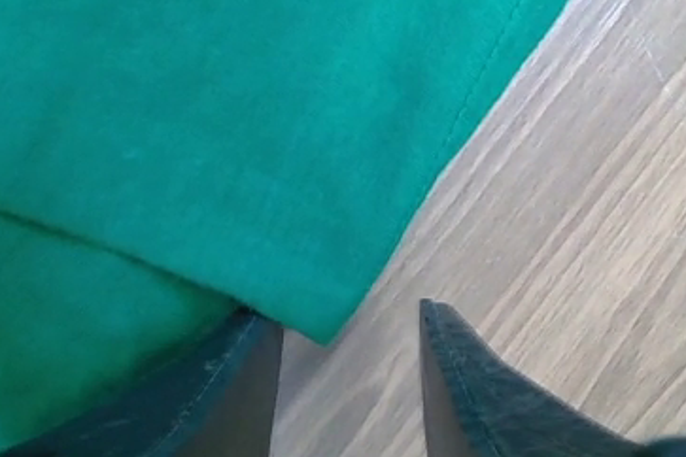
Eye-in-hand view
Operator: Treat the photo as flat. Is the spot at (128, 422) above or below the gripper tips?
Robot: below
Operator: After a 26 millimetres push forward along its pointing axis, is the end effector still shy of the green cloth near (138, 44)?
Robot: no
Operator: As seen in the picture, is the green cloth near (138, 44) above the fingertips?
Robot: yes
